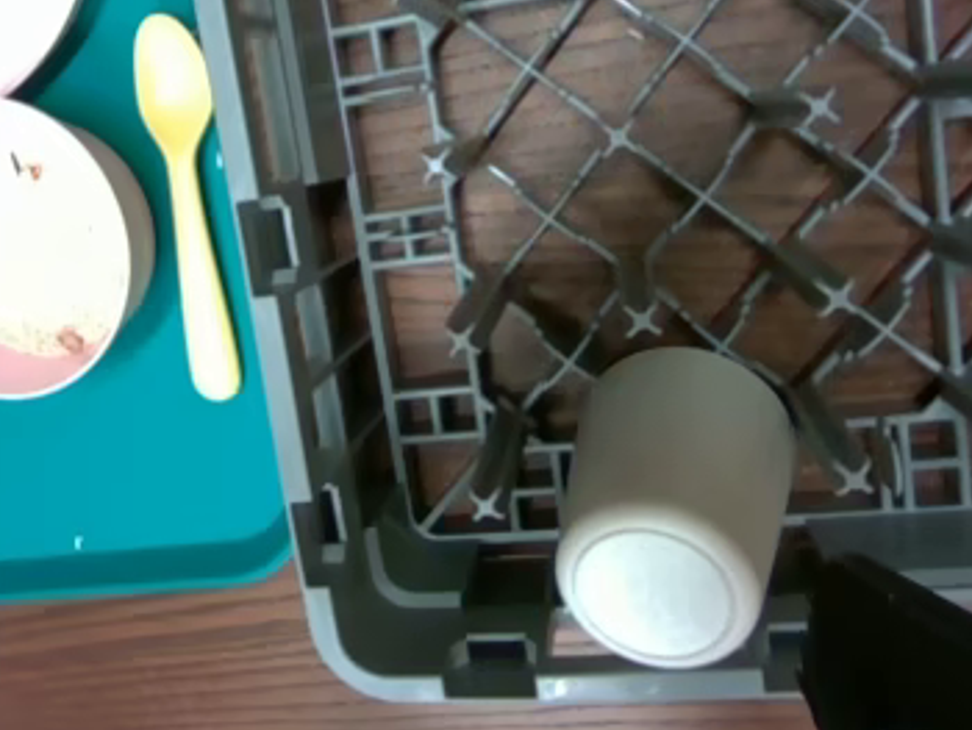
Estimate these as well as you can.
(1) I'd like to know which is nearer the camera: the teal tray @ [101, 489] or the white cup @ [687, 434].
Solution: white cup
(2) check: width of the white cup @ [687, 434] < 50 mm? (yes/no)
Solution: No
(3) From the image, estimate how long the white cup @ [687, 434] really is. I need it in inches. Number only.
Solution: 4.1
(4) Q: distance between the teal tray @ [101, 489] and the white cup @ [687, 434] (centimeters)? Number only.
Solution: 27.1
